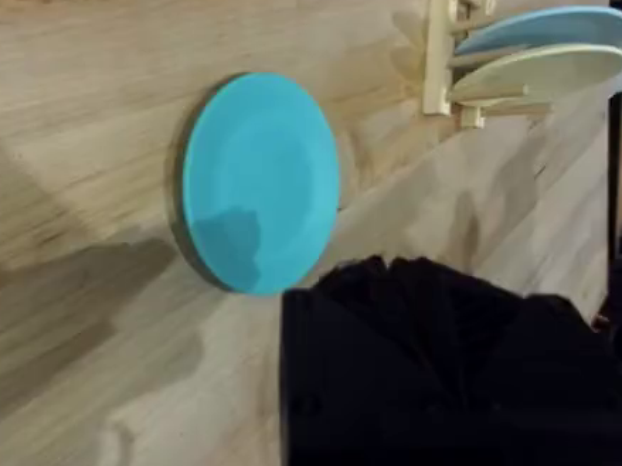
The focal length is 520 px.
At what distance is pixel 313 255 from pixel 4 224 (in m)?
0.17

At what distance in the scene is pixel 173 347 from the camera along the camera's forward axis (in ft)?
0.79

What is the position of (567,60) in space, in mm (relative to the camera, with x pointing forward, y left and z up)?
(355, -168, 114)

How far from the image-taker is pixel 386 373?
5.33 inches

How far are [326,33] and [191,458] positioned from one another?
0.25 metres

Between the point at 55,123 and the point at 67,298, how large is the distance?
0.07 m

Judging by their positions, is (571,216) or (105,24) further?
(571,216)

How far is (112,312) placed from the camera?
0.697 ft

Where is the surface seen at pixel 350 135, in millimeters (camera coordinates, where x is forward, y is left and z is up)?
(334, -25, 63)

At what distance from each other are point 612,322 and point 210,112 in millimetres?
1662

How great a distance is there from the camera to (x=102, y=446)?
0.21 meters

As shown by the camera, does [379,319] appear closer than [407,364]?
No

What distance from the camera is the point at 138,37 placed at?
211 millimetres

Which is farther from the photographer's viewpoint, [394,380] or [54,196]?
[54,196]

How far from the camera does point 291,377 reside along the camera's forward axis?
0.13 m

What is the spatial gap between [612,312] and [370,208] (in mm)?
1467

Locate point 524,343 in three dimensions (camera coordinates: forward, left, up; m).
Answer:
(0.152, -0.060, -0.031)

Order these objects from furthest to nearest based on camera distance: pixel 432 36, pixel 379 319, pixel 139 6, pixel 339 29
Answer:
pixel 432 36 > pixel 339 29 > pixel 139 6 > pixel 379 319

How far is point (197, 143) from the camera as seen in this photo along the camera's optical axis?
0.757 ft

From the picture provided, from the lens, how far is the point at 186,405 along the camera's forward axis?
0.814 ft

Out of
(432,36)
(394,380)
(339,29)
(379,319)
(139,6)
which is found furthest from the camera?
(432,36)

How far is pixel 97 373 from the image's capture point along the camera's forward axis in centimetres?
20.9

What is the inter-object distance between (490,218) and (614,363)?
1.297 feet
